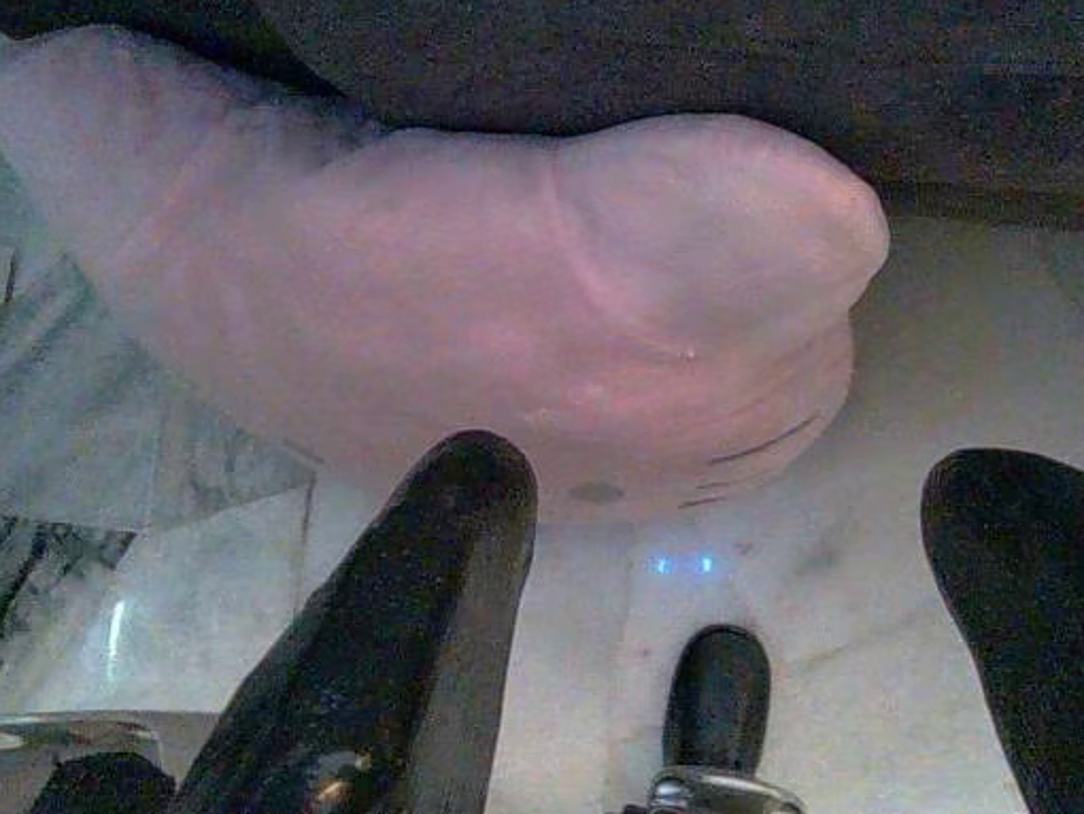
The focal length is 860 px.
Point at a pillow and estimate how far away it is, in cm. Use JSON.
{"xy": [623, 298], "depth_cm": 35.2}
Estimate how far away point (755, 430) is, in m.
0.452
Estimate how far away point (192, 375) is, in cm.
49.7
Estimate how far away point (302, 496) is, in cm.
69.7
